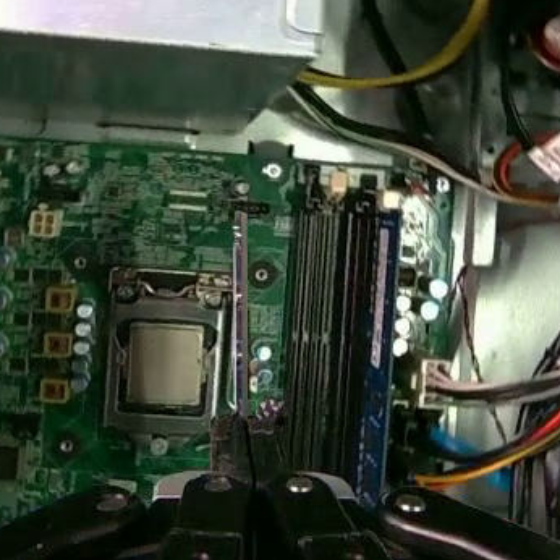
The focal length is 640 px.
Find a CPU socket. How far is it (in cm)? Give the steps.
Pixel: (167, 318)
Edges: (163, 435), (171, 272)
Apparent size = √((171 - 163)² + (435 - 272)²) = 163 px
True size ≈ 6.6 cm
Depth = focal length × true size / apparent size = 640 × 6.6 / 163 = 25.9 cm
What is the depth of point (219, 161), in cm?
26.8
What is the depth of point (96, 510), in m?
0.105
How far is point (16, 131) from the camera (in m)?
0.273
